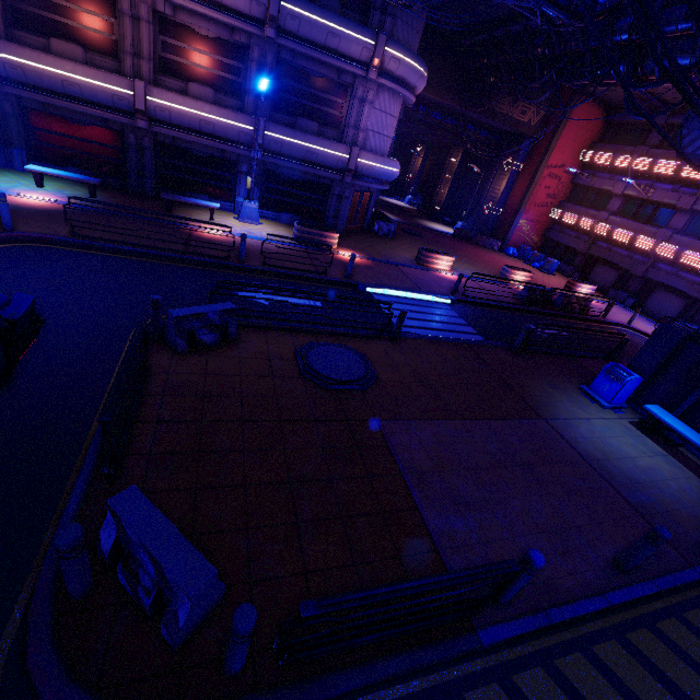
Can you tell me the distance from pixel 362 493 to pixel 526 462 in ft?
13.5

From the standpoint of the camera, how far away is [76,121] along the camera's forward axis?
15.6m

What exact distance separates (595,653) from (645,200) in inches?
1240

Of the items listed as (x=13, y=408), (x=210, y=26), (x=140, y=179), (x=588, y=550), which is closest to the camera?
(x=13, y=408)

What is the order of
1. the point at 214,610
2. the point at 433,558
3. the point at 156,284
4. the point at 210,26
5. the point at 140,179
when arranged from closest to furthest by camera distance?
1. the point at 214,610
2. the point at 433,558
3. the point at 156,284
4. the point at 210,26
5. the point at 140,179

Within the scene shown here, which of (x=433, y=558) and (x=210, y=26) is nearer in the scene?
(x=433, y=558)

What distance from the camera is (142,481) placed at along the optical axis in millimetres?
5039

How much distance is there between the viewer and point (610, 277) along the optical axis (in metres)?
27.6

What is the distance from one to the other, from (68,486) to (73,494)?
39cm

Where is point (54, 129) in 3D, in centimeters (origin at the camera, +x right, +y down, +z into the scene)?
(-1318, -982, 1559)

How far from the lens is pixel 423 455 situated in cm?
701

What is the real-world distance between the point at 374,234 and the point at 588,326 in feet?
46.5

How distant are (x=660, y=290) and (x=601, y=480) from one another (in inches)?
955

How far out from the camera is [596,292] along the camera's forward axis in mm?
27844

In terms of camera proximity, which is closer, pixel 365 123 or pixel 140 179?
pixel 140 179

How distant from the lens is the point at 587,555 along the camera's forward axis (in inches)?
236

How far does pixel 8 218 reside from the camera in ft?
34.0

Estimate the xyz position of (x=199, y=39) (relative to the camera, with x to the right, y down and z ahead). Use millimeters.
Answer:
(-6573, -13552, 15297)

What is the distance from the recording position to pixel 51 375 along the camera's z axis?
21.3 feet

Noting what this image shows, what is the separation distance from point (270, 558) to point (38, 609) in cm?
238

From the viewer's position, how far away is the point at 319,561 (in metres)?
4.74

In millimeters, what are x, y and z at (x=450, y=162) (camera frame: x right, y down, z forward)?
(11348, -21270, 39688)

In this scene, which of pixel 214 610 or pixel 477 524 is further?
pixel 477 524
